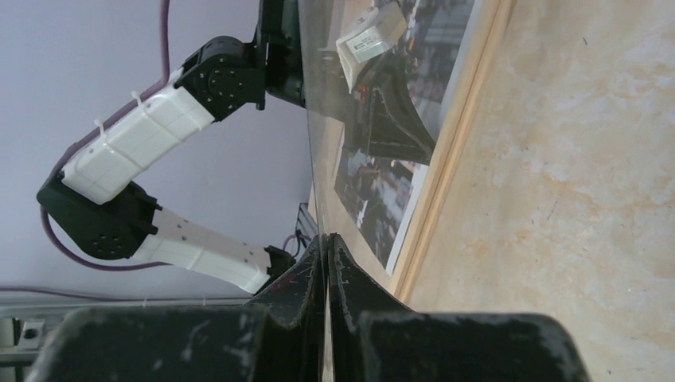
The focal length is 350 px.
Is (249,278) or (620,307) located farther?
(249,278)

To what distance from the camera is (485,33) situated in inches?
12.62

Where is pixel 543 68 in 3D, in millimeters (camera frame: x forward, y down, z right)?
(276, -101, 166)

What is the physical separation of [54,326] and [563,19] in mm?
1050

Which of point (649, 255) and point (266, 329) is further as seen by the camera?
point (649, 255)

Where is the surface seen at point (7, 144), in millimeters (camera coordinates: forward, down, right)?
(672, -97, -653)

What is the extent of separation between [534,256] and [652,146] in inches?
4.24

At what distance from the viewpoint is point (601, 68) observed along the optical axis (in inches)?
9.20

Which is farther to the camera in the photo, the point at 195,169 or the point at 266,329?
the point at 195,169

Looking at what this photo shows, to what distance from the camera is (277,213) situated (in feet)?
2.991

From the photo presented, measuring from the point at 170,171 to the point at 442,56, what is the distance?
64.7 cm

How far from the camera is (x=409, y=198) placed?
434mm

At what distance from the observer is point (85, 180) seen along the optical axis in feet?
1.246

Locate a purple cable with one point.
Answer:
[165, 24]

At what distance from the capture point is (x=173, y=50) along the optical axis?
709 millimetres

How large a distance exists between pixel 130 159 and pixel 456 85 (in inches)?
14.22

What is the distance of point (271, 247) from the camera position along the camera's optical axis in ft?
1.942

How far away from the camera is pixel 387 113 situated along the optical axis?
1.121ft
